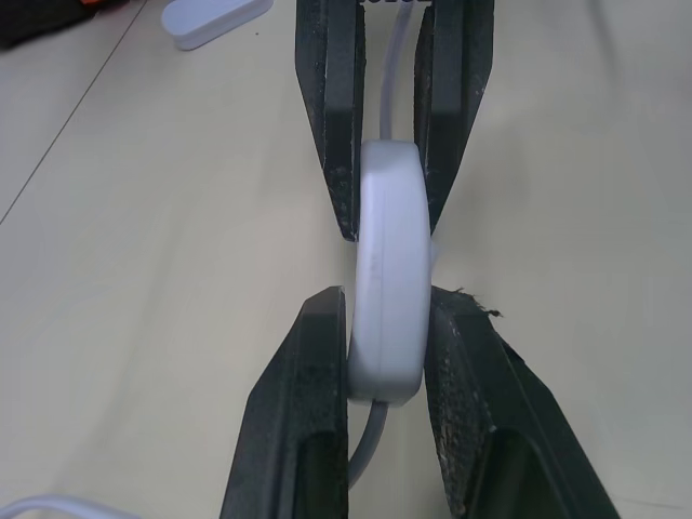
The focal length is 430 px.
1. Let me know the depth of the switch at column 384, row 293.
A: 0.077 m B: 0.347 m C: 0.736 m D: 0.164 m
A: 0.077 m
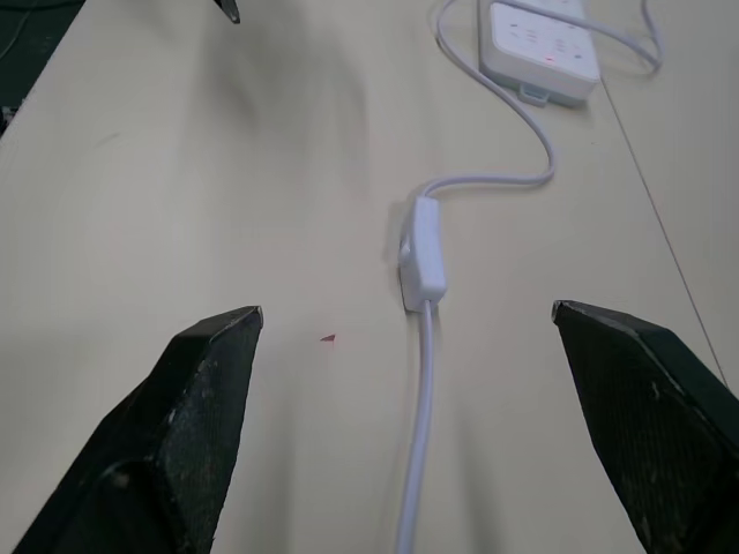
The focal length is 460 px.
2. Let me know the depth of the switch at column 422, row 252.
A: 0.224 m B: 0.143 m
A: 0.224 m
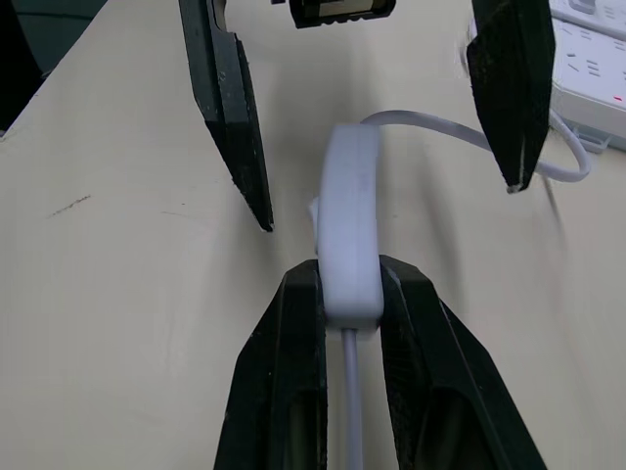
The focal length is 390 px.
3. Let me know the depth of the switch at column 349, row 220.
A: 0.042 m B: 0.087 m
B: 0.087 m
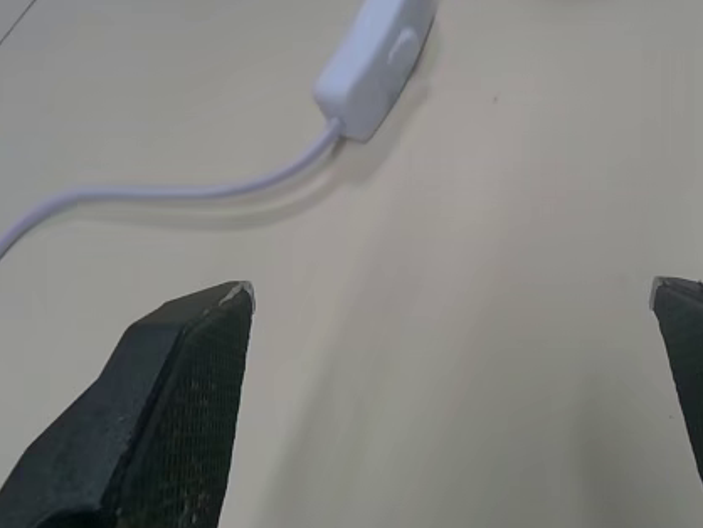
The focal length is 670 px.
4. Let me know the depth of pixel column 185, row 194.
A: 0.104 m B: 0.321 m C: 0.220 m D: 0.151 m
C: 0.220 m
